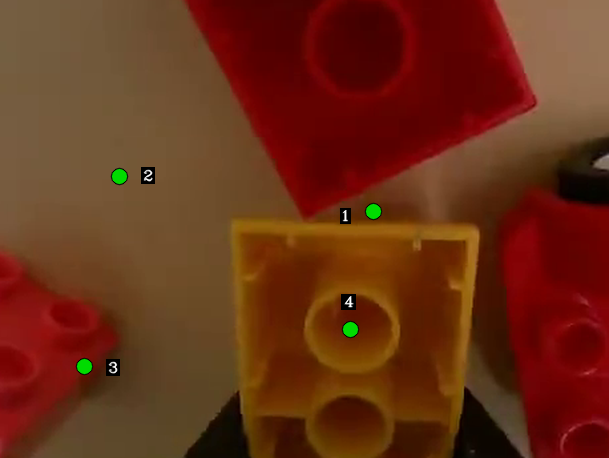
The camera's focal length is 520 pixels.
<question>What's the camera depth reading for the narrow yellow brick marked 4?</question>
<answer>7.3 centimeters</answer>
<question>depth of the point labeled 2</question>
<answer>9.5 centimeters</answer>
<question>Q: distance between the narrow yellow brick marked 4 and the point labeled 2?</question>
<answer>5.0 centimeters</answer>
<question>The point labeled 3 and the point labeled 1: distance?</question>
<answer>5.7 centimeters</answer>
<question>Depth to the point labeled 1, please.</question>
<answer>9.0 centimeters</answer>
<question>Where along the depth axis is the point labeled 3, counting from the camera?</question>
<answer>9.2 centimeters</answer>
